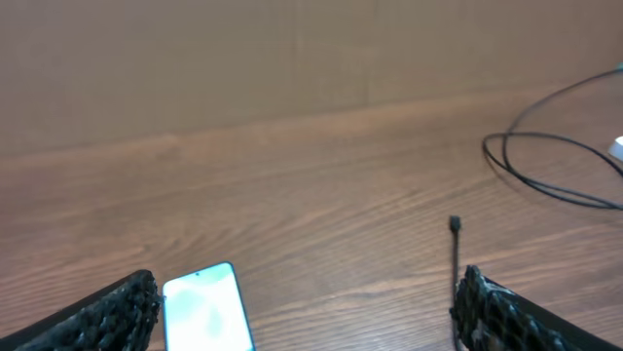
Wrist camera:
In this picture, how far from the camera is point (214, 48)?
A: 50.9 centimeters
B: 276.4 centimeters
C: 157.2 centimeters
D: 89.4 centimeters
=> A
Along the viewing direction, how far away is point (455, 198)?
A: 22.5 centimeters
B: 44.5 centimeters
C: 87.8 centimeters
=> B
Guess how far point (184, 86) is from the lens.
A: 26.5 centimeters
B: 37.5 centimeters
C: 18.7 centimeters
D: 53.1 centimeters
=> D
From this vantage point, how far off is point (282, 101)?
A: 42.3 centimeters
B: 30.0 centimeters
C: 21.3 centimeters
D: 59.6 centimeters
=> D
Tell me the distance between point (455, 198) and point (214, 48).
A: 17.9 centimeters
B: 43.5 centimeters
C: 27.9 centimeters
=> B
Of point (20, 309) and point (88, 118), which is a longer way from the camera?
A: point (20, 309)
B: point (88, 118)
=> B
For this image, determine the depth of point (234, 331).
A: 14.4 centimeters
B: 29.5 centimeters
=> B
